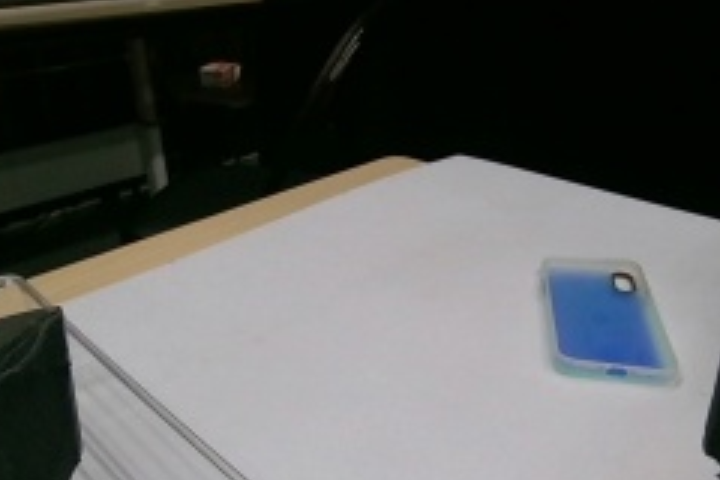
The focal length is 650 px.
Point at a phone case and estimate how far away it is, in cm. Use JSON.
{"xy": [610, 337], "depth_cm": 42.8}
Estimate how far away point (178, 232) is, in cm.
63.4
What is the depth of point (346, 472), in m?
0.33
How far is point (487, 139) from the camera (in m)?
1.40
